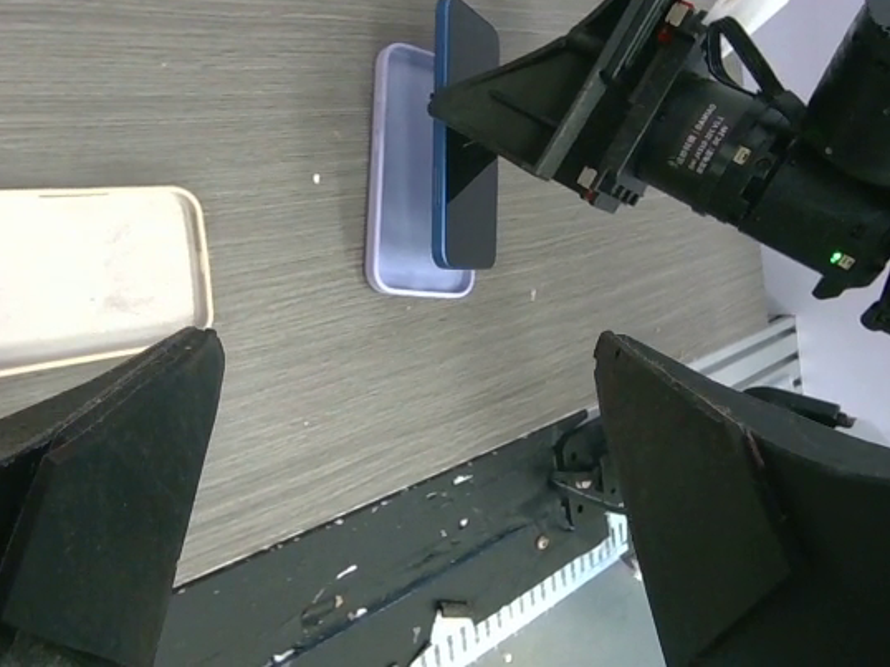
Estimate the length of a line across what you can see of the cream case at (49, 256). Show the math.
True size ≈ 7.8 cm
Endpoints: (48, 188), (52, 367)
Apparent size = √((52 − 48)² + (367 − 188)²) = 179 px
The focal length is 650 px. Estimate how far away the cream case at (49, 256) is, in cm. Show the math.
Distance = focal length × true size / apparent size = 650 × 7.8 / 179 = 28.3 cm
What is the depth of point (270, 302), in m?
0.344
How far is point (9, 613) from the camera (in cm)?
7.3
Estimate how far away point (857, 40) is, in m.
0.219
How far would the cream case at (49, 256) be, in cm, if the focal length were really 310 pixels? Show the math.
Distance = focal length × true size / apparent size = 310 × 7.8 / 179 = 13.5 cm
